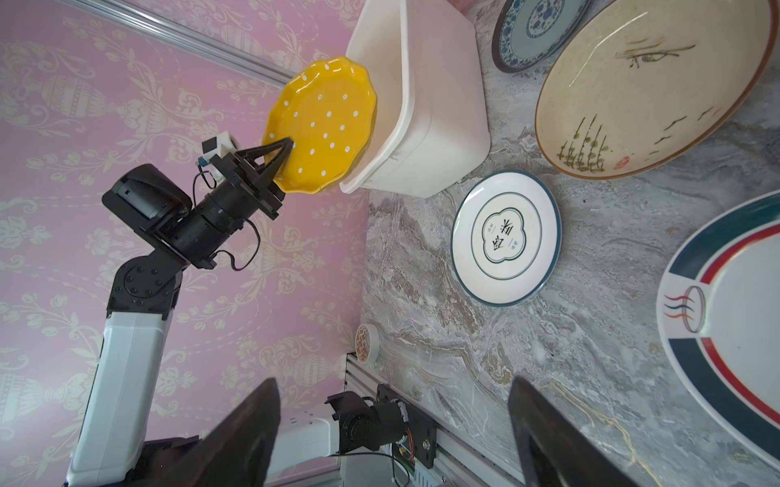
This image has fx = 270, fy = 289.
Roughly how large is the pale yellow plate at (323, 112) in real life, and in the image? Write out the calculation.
Physical size ≈ 19.9 cm
Edges: (283, 190), (356, 64)
Size in pixels = sqrt((356 - 283)^2 + (190 - 64)^2) = 146 px
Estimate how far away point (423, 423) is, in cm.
48.3
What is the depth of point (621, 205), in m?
0.282
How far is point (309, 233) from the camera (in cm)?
80.0
